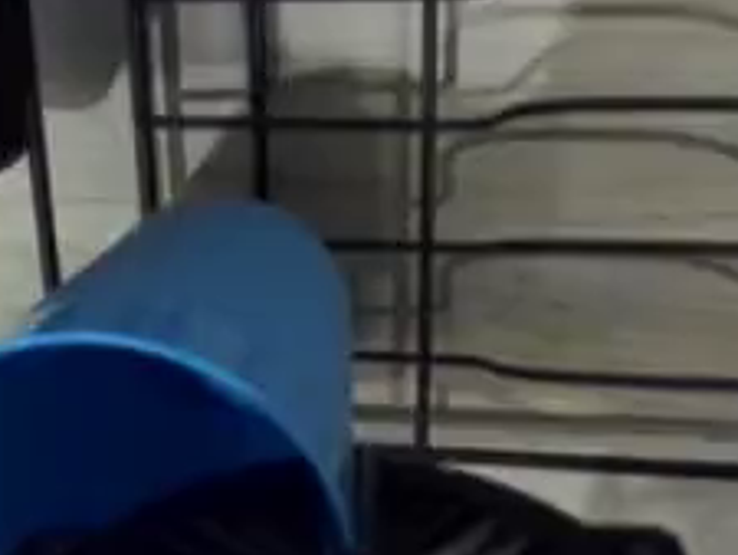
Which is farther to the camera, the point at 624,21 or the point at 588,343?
the point at 588,343

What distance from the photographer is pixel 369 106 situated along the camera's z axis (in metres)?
0.28

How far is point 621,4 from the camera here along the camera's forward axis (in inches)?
10.57

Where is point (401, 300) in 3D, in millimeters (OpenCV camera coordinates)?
(8, 6, 295)

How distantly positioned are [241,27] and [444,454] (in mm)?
117

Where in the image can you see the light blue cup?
(142, 425)

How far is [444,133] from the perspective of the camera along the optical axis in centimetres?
28.2

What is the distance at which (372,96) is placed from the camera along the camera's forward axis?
0.28m

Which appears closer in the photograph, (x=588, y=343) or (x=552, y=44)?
(x=552, y=44)

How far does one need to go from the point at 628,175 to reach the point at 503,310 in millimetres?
43

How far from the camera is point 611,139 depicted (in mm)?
278

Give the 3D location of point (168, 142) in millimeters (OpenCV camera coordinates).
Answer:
(-48, -32, 291)

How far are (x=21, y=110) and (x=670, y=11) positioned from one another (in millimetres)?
140

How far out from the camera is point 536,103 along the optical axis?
10.91 inches

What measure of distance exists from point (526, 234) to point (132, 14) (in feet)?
0.34

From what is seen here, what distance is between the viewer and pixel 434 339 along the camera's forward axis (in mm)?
299

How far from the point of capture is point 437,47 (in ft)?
0.90

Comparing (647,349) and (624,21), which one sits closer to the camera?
(624,21)
